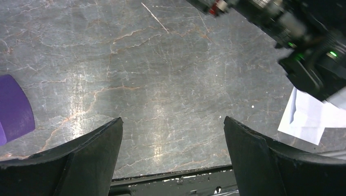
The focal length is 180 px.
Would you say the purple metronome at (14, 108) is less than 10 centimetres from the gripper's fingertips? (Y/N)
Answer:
N
